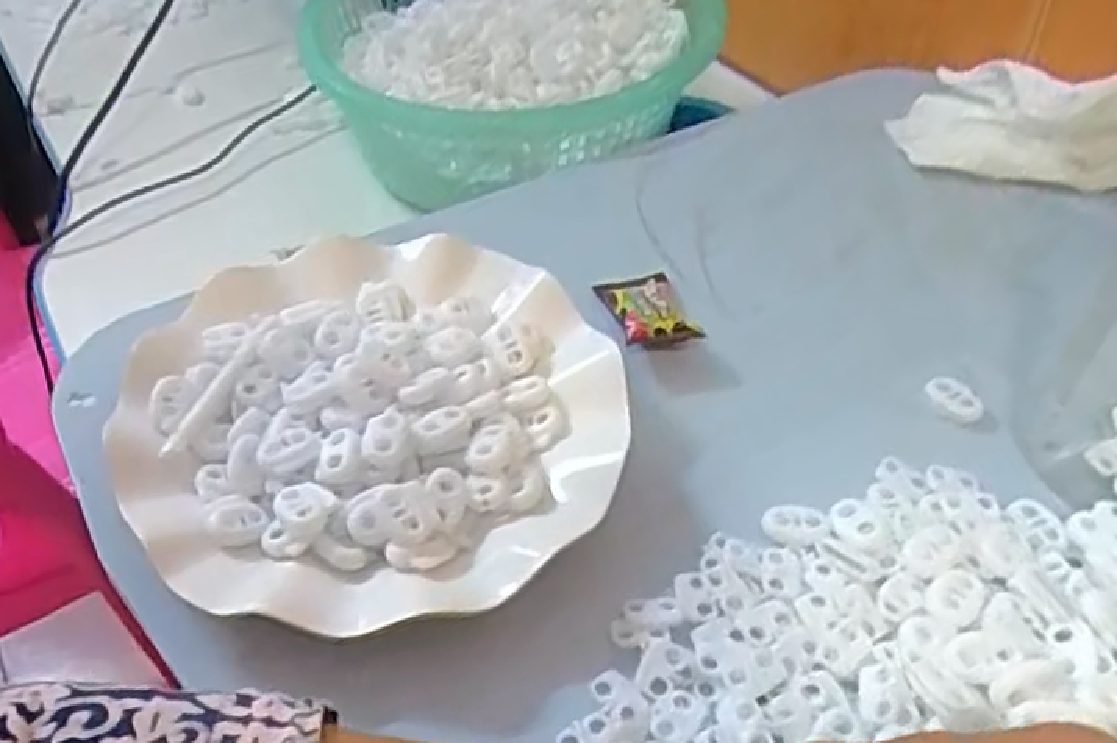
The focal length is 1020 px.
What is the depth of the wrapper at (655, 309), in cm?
42.0
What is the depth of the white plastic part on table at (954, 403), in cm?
38.4
